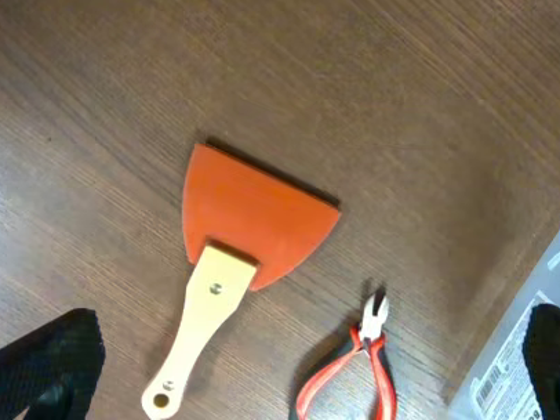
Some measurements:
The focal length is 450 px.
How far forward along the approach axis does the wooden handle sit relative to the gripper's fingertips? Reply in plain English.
14.8 centimetres forward.
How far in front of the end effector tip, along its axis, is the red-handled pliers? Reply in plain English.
About 14.5 centimetres.
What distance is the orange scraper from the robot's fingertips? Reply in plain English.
Estimated at 18.5 centimetres.
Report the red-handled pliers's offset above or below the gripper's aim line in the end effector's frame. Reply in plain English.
15.1 centimetres down in the tool frame.
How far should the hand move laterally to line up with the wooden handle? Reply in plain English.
That's 5.8 centimetres left.
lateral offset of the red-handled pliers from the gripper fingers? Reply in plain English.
I'd say 3.2 centimetres right.
